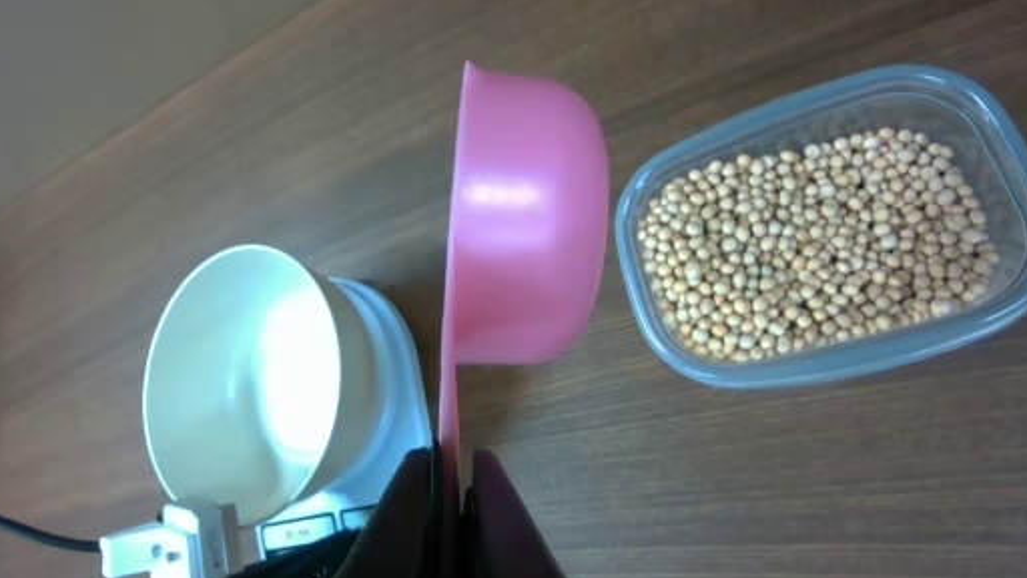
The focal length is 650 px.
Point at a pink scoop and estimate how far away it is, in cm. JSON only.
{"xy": [536, 322], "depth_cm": 10.4}
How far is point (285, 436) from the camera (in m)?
0.449
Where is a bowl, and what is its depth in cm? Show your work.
Position in the image: (929, 97)
Edges: (791, 94), (882, 368)
Size in pixels = √((882 − 791)² + (368 − 94)²) = 289 px
Real size ≈ 12.2 cm
Depth = focal length × real size / size in pixels = 650 × 12.2 / 289 = 27.4 cm
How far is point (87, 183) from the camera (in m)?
0.713
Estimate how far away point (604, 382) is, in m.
0.378
